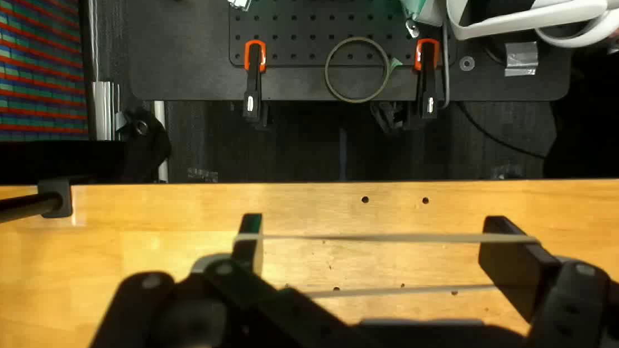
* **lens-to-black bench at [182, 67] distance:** 58 centimeters
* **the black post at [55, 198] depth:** 57 centimeters
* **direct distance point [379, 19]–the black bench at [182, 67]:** 28 centimeters
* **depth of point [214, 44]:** 57 centimeters
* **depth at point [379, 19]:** 55 centimeters
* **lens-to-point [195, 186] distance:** 57 centimeters
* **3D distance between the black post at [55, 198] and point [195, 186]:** 20 centimeters
